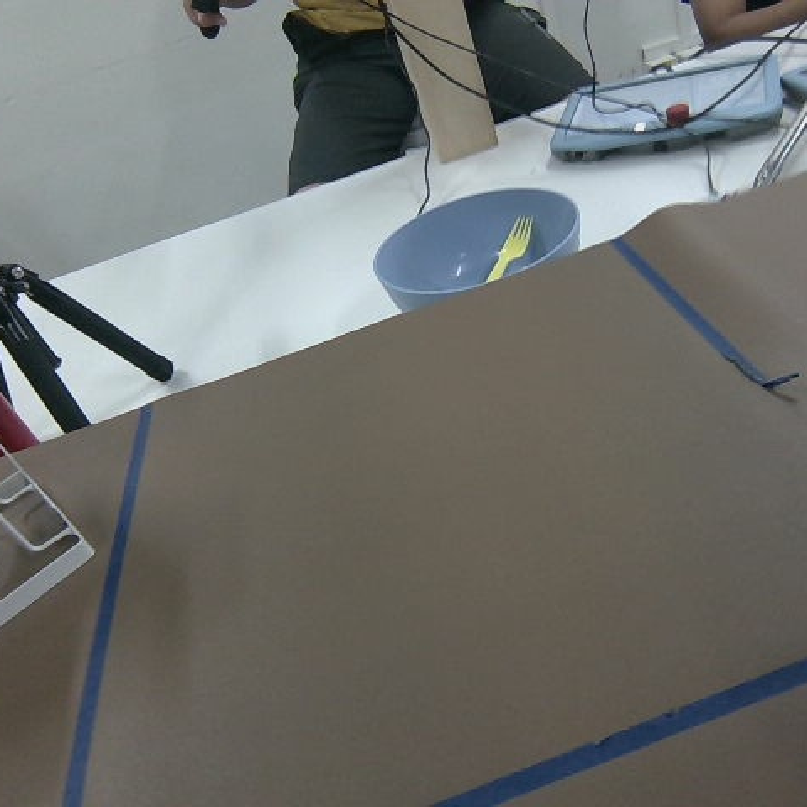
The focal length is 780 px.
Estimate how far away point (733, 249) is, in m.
0.574
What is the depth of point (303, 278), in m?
0.972
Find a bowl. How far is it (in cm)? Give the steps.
Location: (441, 256)
Edges: (376, 275), (574, 205)
Span in pixels = √((574 − 376)² + (275 − 205)²) = 210 px
Physical span ≈ 19.2 cm
Distance = focal length × physical span / span in pixels = 780 × 19.2 / 210 = 71.3 cm
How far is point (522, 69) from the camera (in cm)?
127.9
